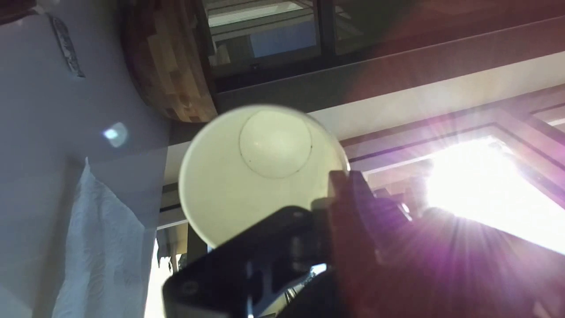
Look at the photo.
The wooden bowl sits 24 in from the camera.
